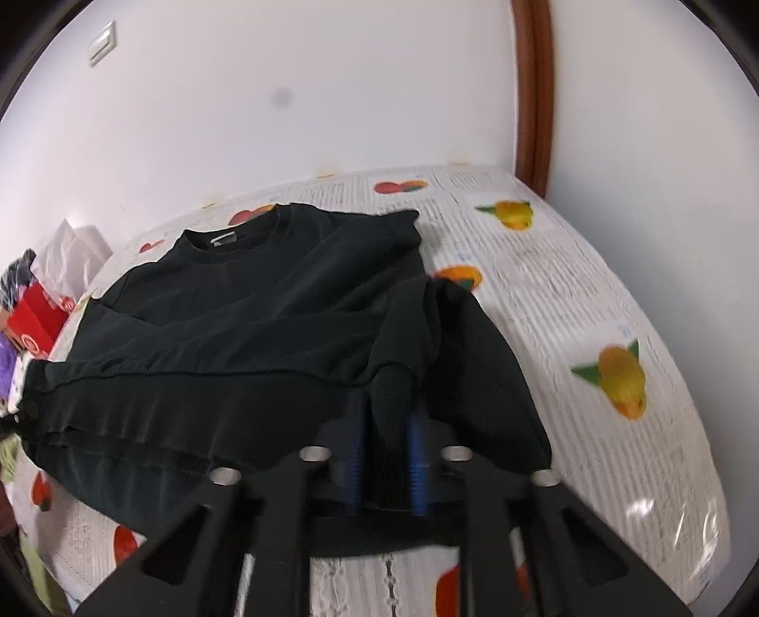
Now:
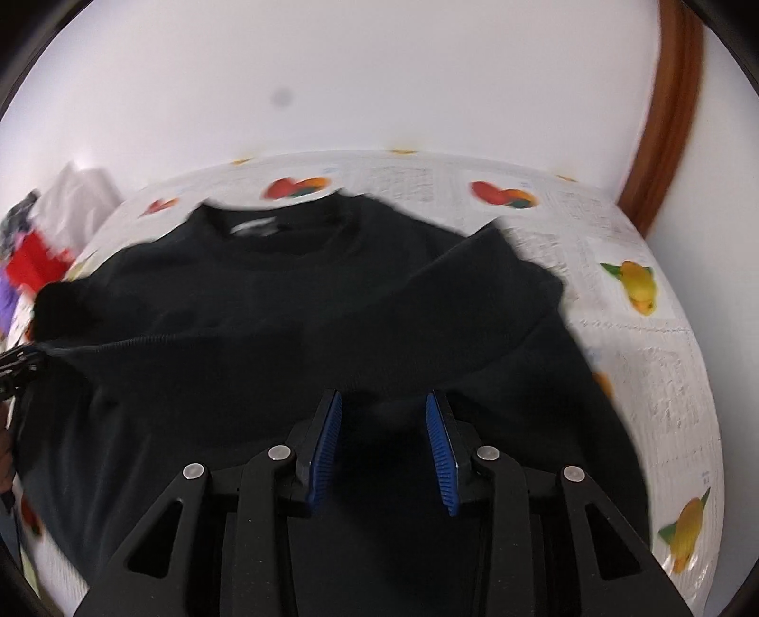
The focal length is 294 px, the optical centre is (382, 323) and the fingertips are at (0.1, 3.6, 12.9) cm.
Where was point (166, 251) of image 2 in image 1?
[162, 265]
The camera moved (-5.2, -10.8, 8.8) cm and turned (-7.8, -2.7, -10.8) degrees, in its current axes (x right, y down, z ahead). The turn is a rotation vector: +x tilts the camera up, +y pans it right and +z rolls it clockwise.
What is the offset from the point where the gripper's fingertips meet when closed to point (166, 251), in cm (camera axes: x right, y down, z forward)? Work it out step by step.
In image 1: (162, 265)
Lens distortion: too large to triangulate
Depth ≈ 22.6 cm
Right of the camera ≈ -21.4 cm
Down from the camera ≈ -7.1 cm
From the fingertips = (right, down, depth) - fingertips = (-21.4, -7.1, 22.6) - (0.1, 3.6, 12.9) = (-21.5, -10.7, 9.7) cm
Would the fingertips close on that exact spot? no
